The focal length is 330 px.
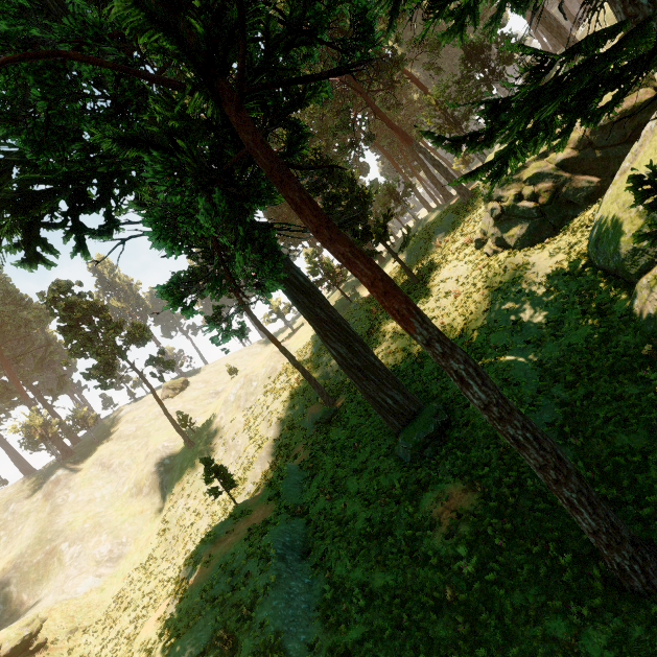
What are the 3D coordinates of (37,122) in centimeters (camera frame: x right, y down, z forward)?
(-831, -587, 954)

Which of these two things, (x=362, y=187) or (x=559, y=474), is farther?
(x=362, y=187)

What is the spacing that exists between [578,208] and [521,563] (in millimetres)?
16821

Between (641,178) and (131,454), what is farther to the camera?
(131,454)

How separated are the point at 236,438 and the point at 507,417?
31902mm

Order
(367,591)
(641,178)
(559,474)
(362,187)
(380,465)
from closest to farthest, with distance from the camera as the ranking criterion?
1. (559,474)
2. (641,178)
3. (367,591)
4. (380,465)
5. (362,187)

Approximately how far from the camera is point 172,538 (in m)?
30.2

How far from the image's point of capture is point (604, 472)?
371 inches

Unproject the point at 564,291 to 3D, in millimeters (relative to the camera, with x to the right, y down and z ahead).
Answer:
(10808, -1677, 15330)

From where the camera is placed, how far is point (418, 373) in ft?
65.0

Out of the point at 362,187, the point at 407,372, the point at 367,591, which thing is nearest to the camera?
the point at 367,591

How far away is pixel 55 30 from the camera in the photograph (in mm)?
8382

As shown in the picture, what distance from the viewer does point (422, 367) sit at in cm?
1983

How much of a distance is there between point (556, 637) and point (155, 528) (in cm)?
3707

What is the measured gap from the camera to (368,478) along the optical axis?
15.7 meters

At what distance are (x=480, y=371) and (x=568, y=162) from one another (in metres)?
16.0

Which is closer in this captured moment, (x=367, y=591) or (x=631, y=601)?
(x=631, y=601)

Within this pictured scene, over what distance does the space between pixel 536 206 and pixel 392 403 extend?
42.8 ft

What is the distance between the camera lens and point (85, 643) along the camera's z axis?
2530 centimetres

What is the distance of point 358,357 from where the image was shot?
1540cm

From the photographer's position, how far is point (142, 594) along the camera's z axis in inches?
1067

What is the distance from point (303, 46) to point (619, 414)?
14.8m

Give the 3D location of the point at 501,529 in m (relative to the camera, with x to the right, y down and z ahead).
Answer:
(4.97, 5.75, 9.57)
